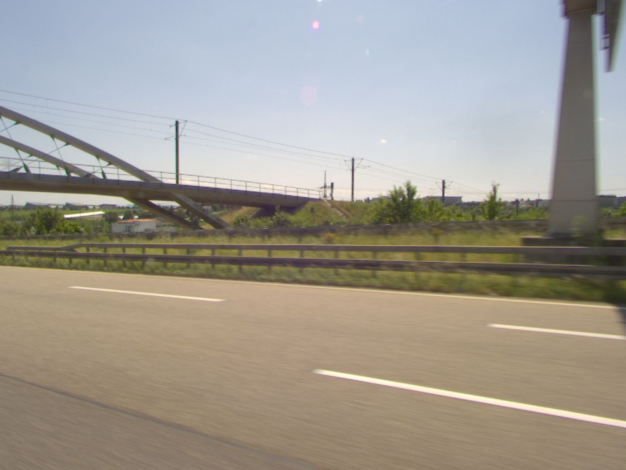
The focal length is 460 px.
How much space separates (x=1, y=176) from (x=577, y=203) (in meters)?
39.0

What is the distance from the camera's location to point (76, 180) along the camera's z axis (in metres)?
39.8

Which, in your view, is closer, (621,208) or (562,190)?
(562,190)

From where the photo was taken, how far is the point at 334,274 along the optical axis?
14.6 meters

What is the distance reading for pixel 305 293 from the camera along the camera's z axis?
12582 millimetres

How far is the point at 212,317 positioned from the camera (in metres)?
8.55

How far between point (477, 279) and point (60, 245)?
24.5 meters

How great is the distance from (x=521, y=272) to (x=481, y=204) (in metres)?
25.7

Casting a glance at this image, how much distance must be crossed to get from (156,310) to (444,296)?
23.1ft

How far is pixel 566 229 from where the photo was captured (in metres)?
13.6

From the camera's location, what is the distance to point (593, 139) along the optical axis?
1317cm

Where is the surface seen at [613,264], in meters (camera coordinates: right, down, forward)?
(8.01, 0.75, 12.78)

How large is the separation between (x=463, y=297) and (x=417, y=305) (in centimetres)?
202

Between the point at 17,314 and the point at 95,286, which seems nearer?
the point at 17,314

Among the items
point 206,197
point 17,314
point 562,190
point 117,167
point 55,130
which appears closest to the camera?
point 17,314

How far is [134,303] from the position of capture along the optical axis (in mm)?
10297

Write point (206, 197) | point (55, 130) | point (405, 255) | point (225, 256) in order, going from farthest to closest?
point (206, 197)
point (55, 130)
point (225, 256)
point (405, 255)

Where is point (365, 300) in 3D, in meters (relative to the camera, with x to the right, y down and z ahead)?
(1.24, 1.51, 11.23)

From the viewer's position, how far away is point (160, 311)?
9.22m

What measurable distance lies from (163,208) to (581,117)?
49.9 meters

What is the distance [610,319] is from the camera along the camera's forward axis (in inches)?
348

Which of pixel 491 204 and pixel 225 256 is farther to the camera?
pixel 491 204

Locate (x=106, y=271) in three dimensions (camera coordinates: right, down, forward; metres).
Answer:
(-8.76, 1.51, 19.26)
